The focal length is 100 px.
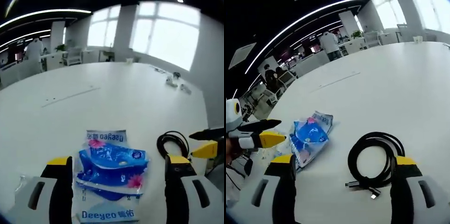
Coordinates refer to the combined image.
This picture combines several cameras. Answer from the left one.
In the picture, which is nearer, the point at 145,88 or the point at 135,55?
the point at 145,88

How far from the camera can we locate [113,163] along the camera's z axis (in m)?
0.176

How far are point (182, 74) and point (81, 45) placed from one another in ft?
13.933

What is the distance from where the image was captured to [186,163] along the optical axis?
0.230 ft

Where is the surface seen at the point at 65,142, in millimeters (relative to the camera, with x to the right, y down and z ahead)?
(-120, 76, 224)

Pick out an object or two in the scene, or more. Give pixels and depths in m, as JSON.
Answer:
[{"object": "blue tissue pack", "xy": [112, 173], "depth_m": 0.154}]

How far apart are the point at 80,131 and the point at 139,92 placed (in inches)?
14.72

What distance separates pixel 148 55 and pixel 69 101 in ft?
8.039

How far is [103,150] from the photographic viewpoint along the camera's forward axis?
0.202m

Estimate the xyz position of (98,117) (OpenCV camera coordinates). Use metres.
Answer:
(-0.042, 0.018, 0.312)

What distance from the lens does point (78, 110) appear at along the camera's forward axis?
0.331 m

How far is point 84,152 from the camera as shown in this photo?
0.169m

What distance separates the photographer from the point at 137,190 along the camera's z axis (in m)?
0.138

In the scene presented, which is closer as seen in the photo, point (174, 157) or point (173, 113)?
point (174, 157)

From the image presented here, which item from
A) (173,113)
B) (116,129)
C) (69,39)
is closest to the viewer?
(116,129)

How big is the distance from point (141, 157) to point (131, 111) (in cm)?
19.7

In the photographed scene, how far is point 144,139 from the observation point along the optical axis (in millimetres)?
262

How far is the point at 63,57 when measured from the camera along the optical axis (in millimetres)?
2433
